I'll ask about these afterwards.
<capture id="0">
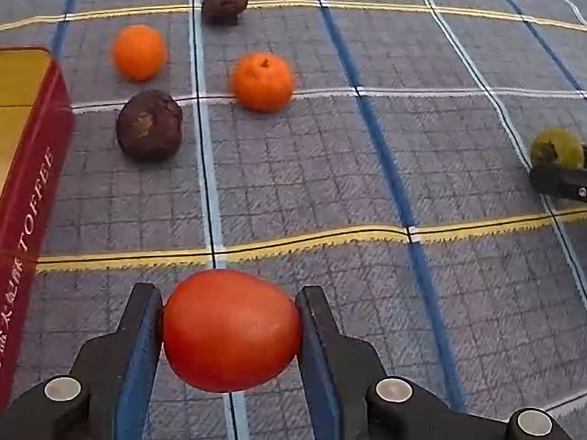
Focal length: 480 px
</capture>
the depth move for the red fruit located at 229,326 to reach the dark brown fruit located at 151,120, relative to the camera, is farther
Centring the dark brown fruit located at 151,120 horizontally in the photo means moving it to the right.
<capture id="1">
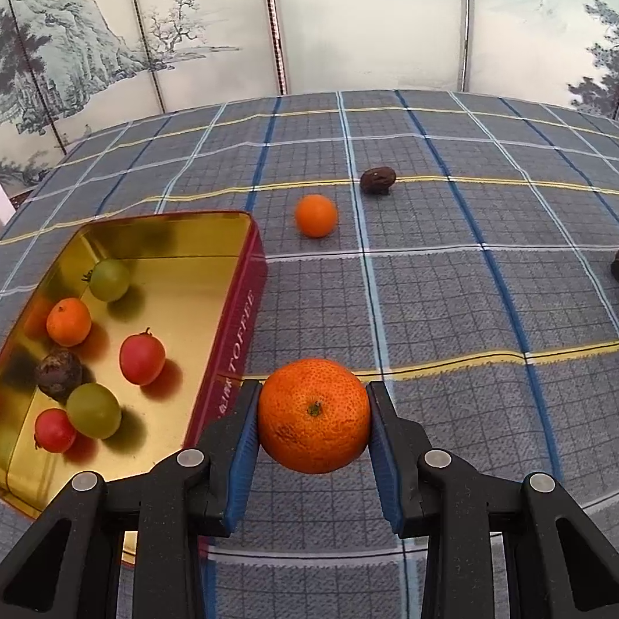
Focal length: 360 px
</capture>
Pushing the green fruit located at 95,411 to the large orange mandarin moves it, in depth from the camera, closer
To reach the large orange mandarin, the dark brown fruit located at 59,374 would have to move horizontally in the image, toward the right.
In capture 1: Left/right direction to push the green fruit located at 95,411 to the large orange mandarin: right.
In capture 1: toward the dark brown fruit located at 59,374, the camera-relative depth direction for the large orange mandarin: farther
